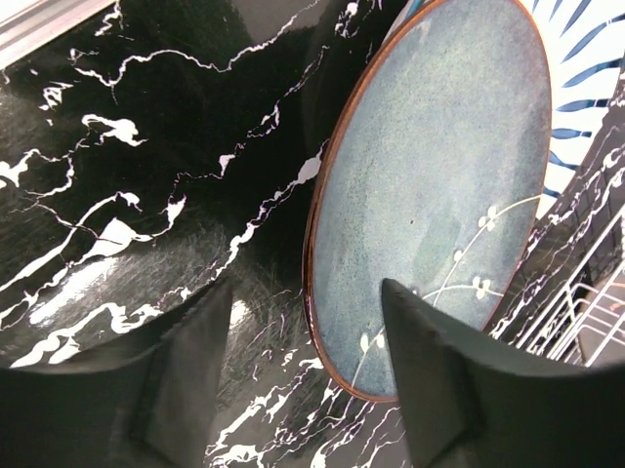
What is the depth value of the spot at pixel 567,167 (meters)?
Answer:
roughly 0.287 meters
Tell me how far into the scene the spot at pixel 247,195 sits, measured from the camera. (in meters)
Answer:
roughly 0.200 meters
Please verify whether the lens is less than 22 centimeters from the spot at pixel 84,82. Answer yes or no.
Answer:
yes
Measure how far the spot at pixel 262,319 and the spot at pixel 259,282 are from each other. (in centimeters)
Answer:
roughly 2.5 centimeters
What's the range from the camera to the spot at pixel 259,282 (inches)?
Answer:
roughly 8.7 inches
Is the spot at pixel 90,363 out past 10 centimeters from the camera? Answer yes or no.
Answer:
no
